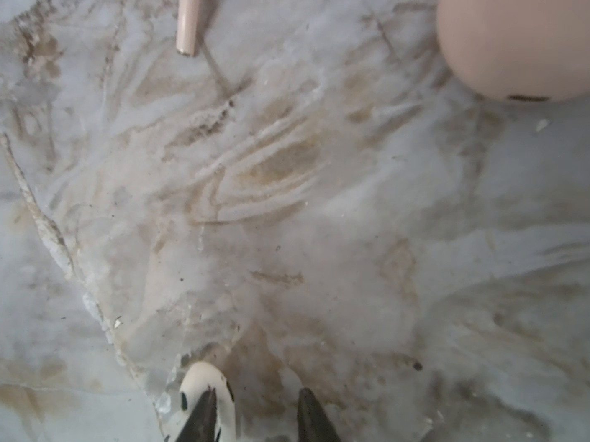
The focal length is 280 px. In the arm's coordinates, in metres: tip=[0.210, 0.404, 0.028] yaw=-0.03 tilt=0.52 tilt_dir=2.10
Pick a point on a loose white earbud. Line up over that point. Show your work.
Loose white earbud: at (205, 379)
Going straight down, the gripper lands at: (261, 390)
Offset right in the picture ~ -0.021 m
Offset up in the picture ~ 0.002 m
Picture right, in the arm's axes = (cos(yaw), sin(yaw)) = (cos(-0.03), sin(-0.03)) = (1.000, -0.030)
Picture up, in the arm's axes = (-sin(yaw), cos(yaw)) = (0.030, 1.000)
Move = offset right * picture right + offset up * picture up = -0.021 * (1.000, -0.030) + 0.002 * (0.030, 1.000) = (-0.021, 0.003) m
Target = tip + move = (0.210, 0.404) + (-0.021, 0.003) = (0.189, 0.407) m
Length of the move = sqrt((-0.021)**2 + 0.003**2) = 0.021 m
Lined up to begin with (within 0.02 m)? 0.021 >= 0.02, so no
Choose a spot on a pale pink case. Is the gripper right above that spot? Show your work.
Pale pink case: at (540, 44)
Going straight down, the gripper lands at: (261, 390)
Offset right in the picture ~ 0.070 m
Offset up in the picture ~ 0.093 m
Picture right, in the arm's axes = (cos(yaw), sin(yaw)) = (cos(-0.03), sin(-0.03)) = (1.000, -0.030)
Picture up, in the arm's axes = (-sin(yaw), cos(yaw)) = (0.030, 1.000)
Move = offset right * picture right + offset up * picture up = 0.070 * (1.000, -0.030) + 0.093 * (0.030, 1.000) = (0.073, 0.091) m
Target = tip + move = (0.210, 0.404) + (0.073, 0.091) = (0.283, 0.495) m
Length of the move = sqrt(0.073**2 + 0.091**2) = 0.117 m
Lined up (within 0.02 m)? 0.117 >= 0.02, so no
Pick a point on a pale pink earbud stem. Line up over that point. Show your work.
Pale pink earbud stem: at (187, 27)
Going straight down, the gripper lands at: (261, 390)
Offset right in the picture ~ -0.022 m
Offset up in the picture ~ 0.118 m
Picture right, in the arm's axes = (cos(yaw), sin(yaw)) = (cos(-0.03), sin(-0.03)) = (1.000, -0.030)
Picture up, in the arm's axes = (-sin(yaw), cos(yaw)) = (0.030, 1.000)
Move = offset right * picture right + offset up * picture up = -0.022 * (1.000, -0.030) + 0.118 * (0.030, 1.000) = (-0.018, 0.119) m
Target = tip + move = (0.210, 0.404) + (-0.018, 0.119) = (0.192, 0.523) m
Length of the move = sqrt((-0.018)**2 + 0.119**2) = 0.120 m
Lined up to begin with (within 0.02 m)? 0.120 >= 0.02, so no
